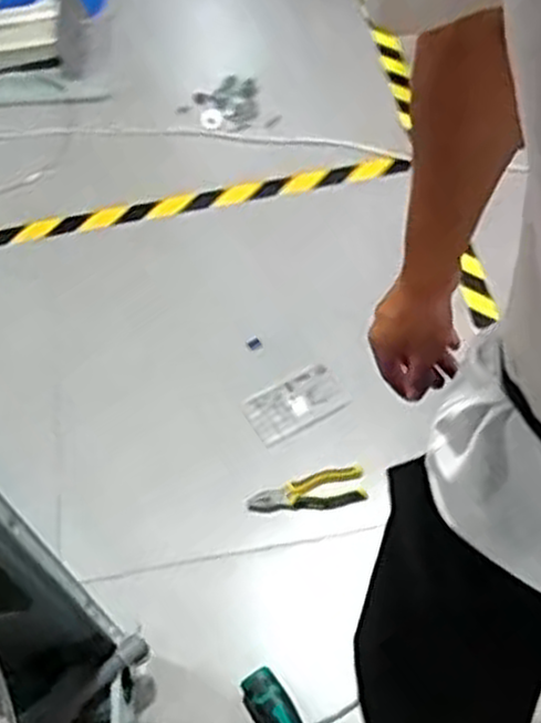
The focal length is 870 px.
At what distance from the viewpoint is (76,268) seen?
1.740 meters

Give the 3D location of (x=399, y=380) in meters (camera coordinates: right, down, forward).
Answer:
(0.105, 0.016, 0.704)

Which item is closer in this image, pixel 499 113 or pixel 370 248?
pixel 499 113

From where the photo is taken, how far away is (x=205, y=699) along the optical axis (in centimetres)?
124.8

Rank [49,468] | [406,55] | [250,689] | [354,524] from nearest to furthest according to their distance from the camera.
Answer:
[250,689]
[354,524]
[49,468]
[406,55]

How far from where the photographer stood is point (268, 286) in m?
1.667

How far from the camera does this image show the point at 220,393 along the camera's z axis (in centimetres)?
153.7

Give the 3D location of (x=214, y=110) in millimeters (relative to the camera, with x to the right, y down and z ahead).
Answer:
(-119, -531, 1886)

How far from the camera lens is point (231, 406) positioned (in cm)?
151.8

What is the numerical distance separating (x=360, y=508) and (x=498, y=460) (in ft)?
2.897

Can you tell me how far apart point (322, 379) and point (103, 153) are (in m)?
0.756

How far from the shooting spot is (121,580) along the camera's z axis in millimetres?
1352

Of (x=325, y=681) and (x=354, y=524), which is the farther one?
(x=354, y=524)

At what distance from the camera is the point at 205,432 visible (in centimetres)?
150.2

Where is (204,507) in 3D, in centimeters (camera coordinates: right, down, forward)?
(-10.8, 24.0, 142.0)

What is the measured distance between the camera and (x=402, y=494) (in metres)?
0.601

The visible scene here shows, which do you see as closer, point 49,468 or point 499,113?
point 499,113

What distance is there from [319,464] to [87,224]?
72.6cm

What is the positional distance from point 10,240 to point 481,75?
1.446 metres

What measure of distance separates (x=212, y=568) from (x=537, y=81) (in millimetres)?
1170

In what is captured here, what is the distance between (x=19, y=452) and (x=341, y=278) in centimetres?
65.5

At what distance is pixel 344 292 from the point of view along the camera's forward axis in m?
1.598

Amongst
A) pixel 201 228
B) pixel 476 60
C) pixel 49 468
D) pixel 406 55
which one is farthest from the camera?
pixel 406 55
